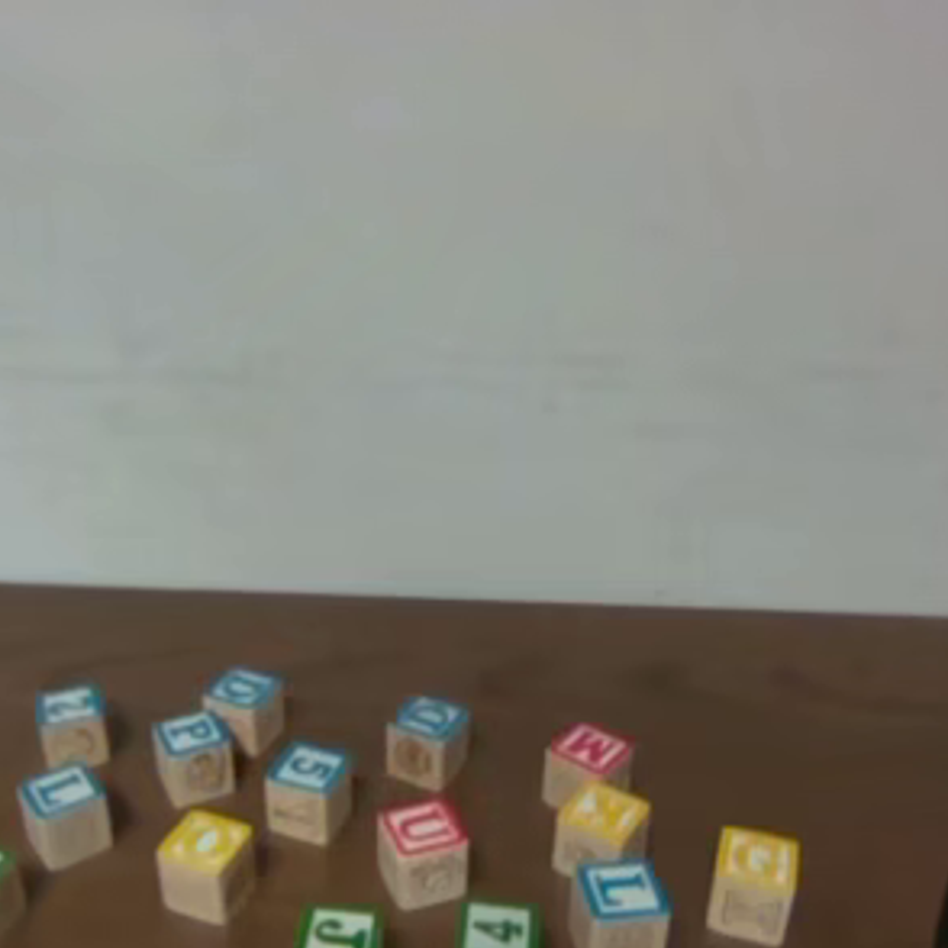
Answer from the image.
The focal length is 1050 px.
Shifting my gaze from the blue-lettered cube @ x=62, y=794 to the yellow-faced cube @ x=759, y=856 in this shot, do my eyes move right or left? -> right
After the blue-lettered cube @ x=62, y=794 and the yellow-faced cube @ x=759, y=856 trade places, the yellow-faced cube @ x=759, y=856 ends up on which side of where it started in the image, left or right? -> left
